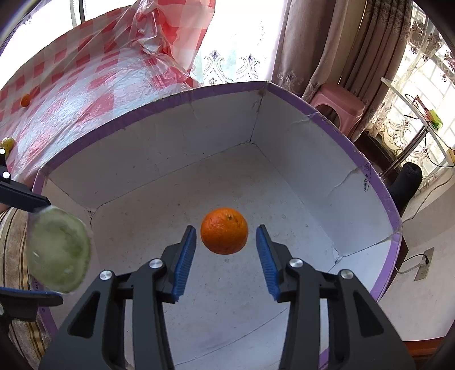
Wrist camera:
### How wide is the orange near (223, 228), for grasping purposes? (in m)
About 0.032 metres.

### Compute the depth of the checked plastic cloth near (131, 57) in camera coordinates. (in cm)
About 26.2 centimetres.

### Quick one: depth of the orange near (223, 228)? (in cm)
About 11.1 centimetres.

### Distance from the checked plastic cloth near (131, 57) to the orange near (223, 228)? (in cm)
About 40.3 centimetres.

